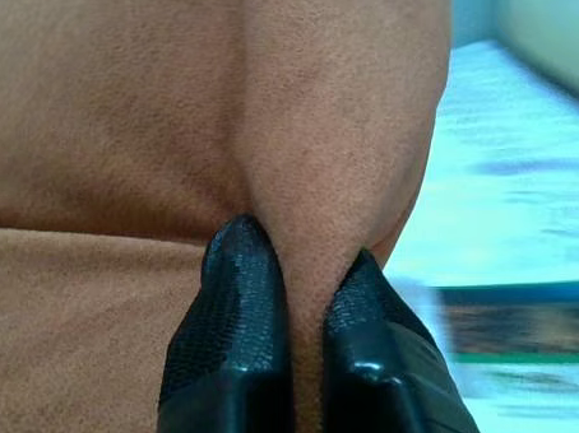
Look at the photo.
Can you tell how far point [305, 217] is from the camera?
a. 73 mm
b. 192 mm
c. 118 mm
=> a
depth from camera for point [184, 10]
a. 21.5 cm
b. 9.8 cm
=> b
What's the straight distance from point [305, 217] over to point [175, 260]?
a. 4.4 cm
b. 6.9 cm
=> a
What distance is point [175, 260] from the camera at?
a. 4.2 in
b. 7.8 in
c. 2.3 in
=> a
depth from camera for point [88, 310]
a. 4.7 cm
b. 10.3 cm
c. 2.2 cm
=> b
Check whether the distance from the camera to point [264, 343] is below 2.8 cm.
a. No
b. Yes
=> a
